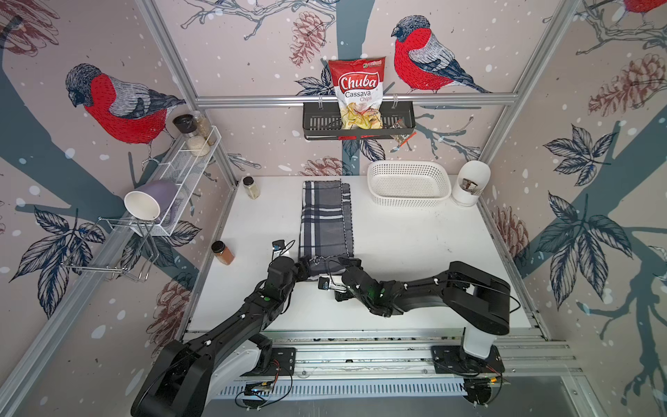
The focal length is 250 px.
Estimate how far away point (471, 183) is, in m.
1.067
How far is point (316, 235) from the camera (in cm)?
103.4
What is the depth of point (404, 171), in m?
1.229
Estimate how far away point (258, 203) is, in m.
1.164
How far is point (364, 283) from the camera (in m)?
0.663
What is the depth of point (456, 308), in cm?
46.9
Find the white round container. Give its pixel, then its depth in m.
(472, 178), 1.068 m
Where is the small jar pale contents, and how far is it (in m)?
(252, 191), 1.130 m
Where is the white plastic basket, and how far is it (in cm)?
(390, 183), 121.0 cm
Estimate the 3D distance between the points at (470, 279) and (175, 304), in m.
0.913
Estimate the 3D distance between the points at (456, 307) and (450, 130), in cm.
85.9
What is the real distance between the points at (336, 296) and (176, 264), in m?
0.560
